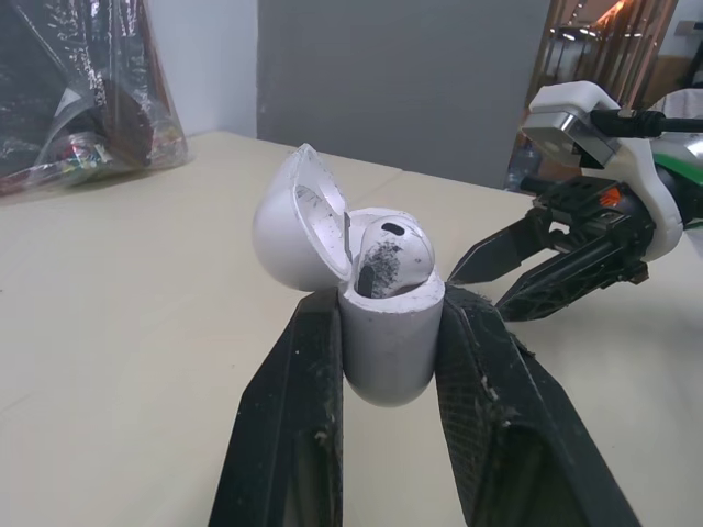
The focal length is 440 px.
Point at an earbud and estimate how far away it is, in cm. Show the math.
Location: (397, 257)
Edges: (395, 216), (395, 294)
Apparent span = 294 - 216 = 78 px
True span ≈ 1.5 cm
Distance from the camera = focal length × true span / apparent span = 440 × 1.5 / 78 = 8.5 cm
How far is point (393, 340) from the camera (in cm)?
7.7
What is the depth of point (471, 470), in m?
0.07
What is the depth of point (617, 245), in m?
0.22
